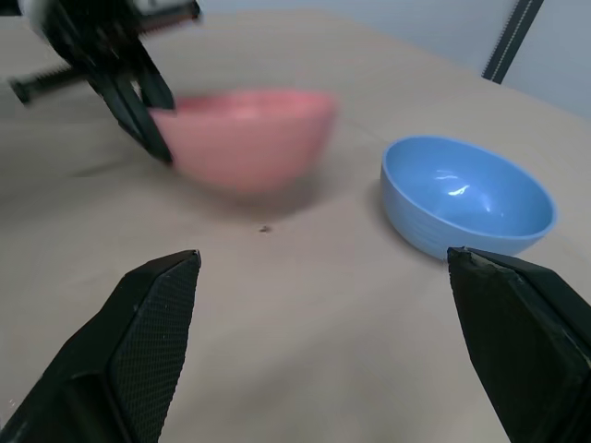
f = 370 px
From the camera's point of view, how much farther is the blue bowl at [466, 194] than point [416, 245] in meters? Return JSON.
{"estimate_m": 0.053}
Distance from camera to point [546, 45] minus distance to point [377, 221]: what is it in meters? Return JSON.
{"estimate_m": 0.580}
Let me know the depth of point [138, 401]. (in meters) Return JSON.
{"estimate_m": 0.064}
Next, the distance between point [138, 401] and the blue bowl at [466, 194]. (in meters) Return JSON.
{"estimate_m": 0.329}
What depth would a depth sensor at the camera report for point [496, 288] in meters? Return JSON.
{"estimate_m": 0.075}
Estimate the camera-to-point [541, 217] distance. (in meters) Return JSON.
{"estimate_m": 0.269}
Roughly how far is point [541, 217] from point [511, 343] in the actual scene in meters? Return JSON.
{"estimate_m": 0.248}
